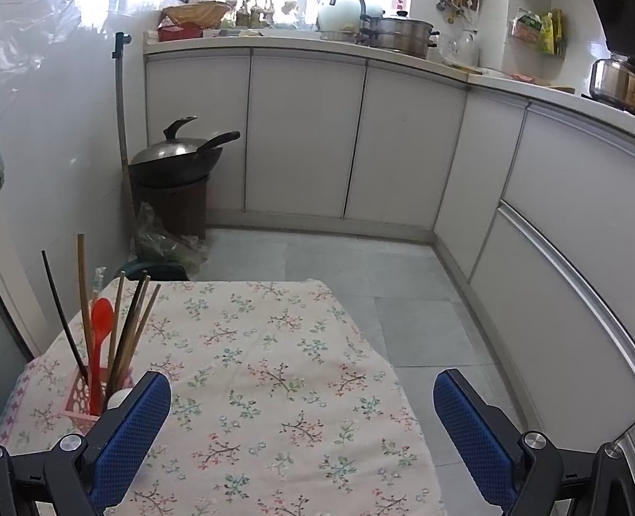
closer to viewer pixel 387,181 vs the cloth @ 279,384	The cloth @ 279,384.
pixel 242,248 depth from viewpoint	1212 mm.
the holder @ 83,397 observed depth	283 mm.
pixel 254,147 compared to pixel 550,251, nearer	Pixel 550,251.
